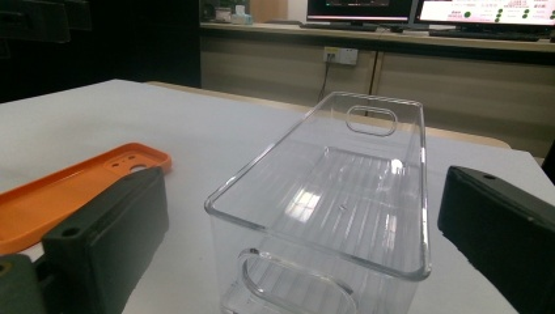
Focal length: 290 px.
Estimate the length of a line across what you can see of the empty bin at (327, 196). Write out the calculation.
Physical span: about 10.7 cm
Edges: (204, 202), (426, 202)
Span in pixels = 426 - 204 = 222 px
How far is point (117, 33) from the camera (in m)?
1.335
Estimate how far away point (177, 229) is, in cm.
22.6
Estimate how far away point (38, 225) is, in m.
0.224
